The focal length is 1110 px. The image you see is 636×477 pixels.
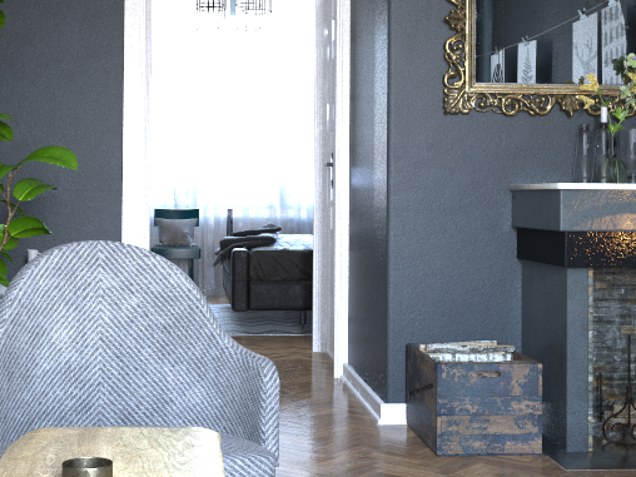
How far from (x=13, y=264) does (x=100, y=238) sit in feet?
1.47

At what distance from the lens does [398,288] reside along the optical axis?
455cm

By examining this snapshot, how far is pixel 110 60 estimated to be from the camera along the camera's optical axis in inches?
216

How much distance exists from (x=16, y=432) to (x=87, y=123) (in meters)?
3.36

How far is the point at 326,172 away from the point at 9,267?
1980 mm

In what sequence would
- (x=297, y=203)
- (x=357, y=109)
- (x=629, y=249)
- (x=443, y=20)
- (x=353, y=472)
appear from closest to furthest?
1. (x=353, y=472)
2. (x=629, y=249)
3. (x=443, y=20)
4. (x=357, y=109)
5. (x=297, y=203)

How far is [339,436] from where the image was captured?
4.30 m

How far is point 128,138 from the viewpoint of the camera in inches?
216

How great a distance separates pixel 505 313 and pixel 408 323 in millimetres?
402

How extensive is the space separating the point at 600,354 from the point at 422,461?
109cm

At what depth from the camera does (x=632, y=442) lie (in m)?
4.25

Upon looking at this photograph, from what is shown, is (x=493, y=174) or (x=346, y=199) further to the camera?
(x=346, y=199)

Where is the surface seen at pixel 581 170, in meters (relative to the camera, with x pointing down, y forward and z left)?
(-0.28, 4.54, -1.07)

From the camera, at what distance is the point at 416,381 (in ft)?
14.2

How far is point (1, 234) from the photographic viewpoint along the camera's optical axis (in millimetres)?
4483

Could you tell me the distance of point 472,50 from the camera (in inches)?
178

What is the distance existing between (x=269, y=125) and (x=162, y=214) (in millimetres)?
1274

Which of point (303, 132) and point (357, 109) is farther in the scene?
point (303, 132)

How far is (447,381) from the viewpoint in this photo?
3.99 metres

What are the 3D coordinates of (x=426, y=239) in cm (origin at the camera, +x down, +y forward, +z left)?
(0, 456, -44)

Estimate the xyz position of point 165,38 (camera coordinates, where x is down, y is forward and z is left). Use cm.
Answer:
(-183, 999, 139)

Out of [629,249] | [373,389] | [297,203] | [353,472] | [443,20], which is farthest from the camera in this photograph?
[297,203]

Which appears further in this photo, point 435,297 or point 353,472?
point 435,297
